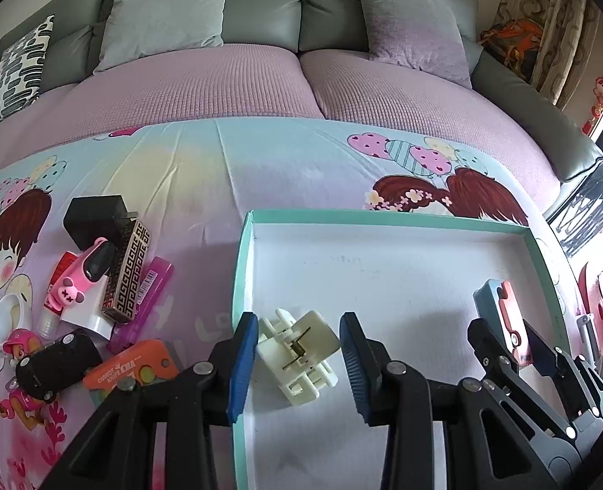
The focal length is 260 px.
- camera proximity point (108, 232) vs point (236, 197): Point (108, 232)
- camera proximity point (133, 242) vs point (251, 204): Point (133, 242)
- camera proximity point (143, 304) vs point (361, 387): Point (361, 387)
